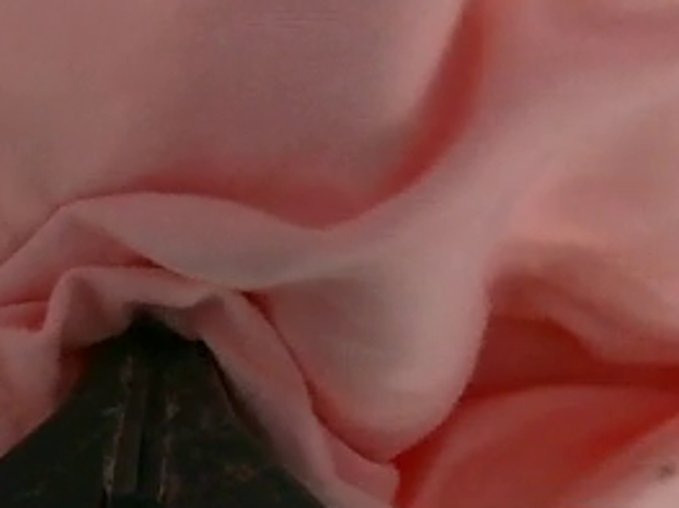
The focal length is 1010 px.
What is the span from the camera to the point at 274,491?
0.085m

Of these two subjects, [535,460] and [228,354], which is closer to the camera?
[228,354]

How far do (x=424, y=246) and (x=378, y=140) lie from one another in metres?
0.015

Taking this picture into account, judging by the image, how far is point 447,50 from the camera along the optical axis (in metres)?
0.129

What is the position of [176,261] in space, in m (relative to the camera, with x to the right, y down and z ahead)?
(-0.022, 0.001, 0.132)

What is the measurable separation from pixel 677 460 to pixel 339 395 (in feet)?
0.168

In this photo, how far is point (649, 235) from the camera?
0.143 m

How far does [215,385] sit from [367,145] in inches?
1.49

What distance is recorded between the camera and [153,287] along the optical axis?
13.3cm

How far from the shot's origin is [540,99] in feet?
0.422

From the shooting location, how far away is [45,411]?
0.438 ft

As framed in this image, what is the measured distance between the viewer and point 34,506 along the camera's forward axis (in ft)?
0.262

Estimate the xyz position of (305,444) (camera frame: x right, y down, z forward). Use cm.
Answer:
(-0.5, 2.7, 14.4)

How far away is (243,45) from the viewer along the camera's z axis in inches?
4.89

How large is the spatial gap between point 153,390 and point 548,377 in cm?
7.1

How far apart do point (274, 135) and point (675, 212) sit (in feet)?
0.178

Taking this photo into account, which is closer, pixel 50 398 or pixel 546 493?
pixel 50 398

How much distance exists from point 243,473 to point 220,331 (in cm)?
5.0

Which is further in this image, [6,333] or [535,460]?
[535,460]

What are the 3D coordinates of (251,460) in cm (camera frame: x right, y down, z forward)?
(-0.8, 1.9, 9.3)

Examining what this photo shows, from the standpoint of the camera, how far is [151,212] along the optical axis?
13.1cm
